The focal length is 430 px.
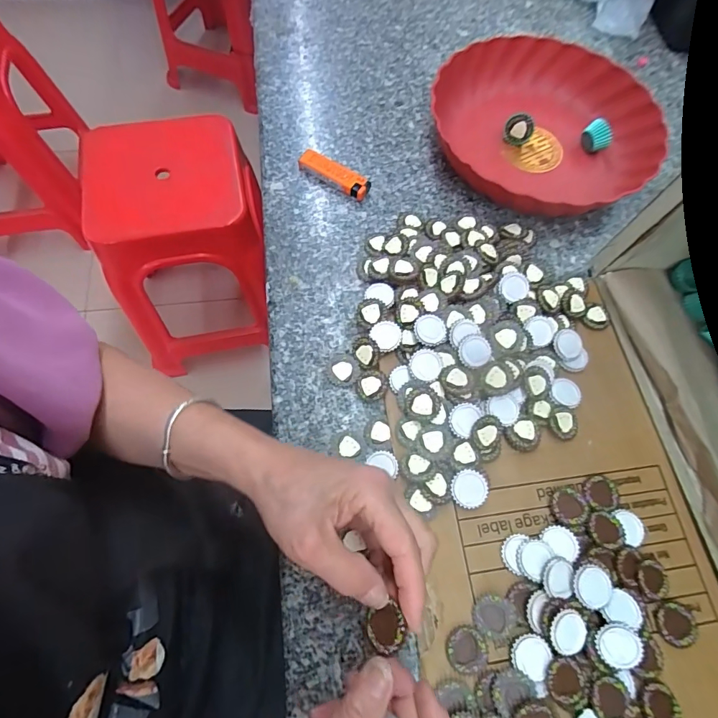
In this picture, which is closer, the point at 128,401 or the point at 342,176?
the point at 128,401

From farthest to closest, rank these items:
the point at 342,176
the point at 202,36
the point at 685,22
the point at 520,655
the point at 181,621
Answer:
the point at 202,36
the point at 685,22
the point at 342,176
the point at 181,621
the point at 520,655

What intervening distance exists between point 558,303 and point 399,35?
16.65 inches

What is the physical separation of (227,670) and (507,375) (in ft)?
1.12

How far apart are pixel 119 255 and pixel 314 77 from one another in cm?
46.1

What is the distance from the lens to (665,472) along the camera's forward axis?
1.146ft

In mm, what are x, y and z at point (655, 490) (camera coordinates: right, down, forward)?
(239, 106, 343)

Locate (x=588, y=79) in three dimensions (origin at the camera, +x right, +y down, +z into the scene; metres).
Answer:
(0.265, -0.323, 0.491)

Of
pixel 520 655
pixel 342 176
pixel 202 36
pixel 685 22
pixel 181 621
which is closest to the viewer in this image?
pixel 520 655

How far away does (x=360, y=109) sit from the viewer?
0.50 meters

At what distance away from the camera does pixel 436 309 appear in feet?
1.22

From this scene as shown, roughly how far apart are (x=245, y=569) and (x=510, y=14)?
75.4 centimetres

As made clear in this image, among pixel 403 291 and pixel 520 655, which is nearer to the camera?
pixel 520 655

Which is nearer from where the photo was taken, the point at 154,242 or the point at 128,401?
the point at 128,401

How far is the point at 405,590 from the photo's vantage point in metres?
0.23

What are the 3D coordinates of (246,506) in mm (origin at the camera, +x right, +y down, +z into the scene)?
(-107, 140, 405)

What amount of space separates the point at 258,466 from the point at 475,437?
170 mm

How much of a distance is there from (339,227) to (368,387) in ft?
0.58

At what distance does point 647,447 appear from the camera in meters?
0.36

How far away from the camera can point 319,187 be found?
452 millimetres

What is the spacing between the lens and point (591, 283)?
1.353ft

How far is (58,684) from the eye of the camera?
204 mm

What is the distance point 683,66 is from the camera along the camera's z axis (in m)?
0.56
